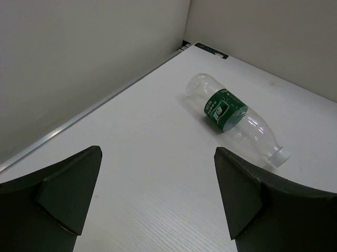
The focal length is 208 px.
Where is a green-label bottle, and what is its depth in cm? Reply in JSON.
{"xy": [229, 113], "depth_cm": 35.2}
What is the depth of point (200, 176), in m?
0.326
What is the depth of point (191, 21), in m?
0.662
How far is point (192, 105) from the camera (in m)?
0.439
